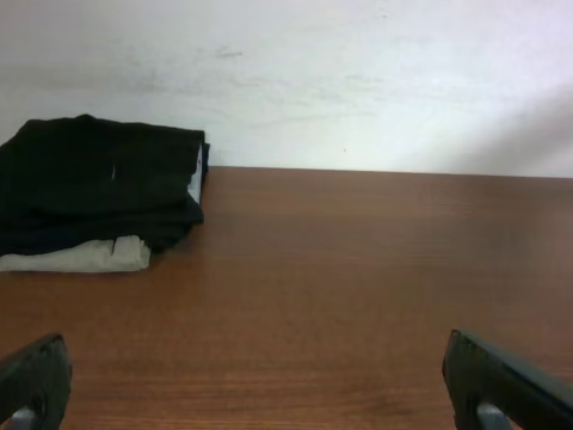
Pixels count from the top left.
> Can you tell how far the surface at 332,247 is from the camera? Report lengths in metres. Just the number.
0.442
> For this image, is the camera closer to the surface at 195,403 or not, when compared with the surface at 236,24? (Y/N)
Y
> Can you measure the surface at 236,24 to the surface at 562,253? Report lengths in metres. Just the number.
0.492
